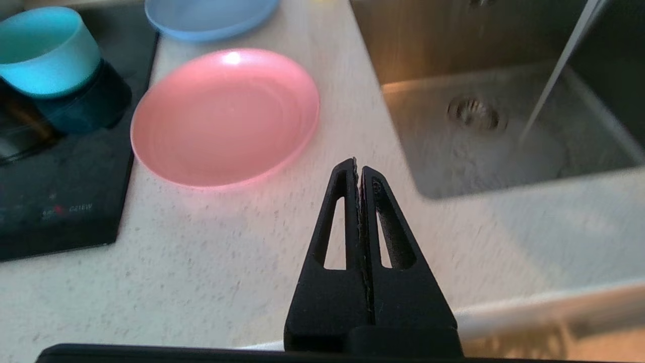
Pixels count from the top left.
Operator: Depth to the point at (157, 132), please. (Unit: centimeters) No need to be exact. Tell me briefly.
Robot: Around 36 centimetres.
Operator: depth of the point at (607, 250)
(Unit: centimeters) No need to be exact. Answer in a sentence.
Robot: That's 28 centimetres.
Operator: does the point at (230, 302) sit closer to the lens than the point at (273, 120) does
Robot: yes
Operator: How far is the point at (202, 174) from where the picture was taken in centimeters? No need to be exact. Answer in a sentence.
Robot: That's 34 centimetres.
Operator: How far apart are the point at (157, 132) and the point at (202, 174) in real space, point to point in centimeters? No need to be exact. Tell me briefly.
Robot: Close to 7 centimetres.
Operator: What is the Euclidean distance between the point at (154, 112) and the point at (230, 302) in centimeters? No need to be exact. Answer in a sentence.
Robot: That's roughly 23 centimetres.
